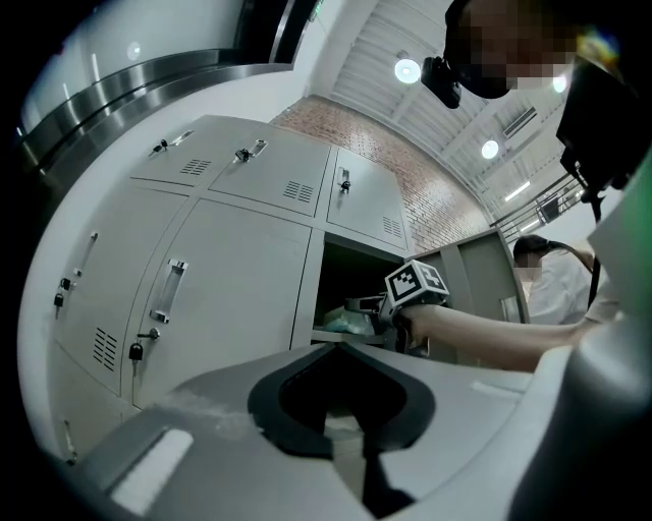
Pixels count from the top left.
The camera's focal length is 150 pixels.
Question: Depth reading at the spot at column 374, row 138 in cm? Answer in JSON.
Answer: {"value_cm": 189.5}

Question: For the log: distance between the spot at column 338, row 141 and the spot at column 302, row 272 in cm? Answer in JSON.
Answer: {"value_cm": 178.7}

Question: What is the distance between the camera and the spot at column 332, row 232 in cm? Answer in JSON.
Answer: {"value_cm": 34.9}

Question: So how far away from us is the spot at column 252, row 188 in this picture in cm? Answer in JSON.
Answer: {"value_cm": 31.9}

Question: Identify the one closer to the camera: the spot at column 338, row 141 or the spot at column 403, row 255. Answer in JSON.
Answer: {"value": "spot at column 403, row 255"}

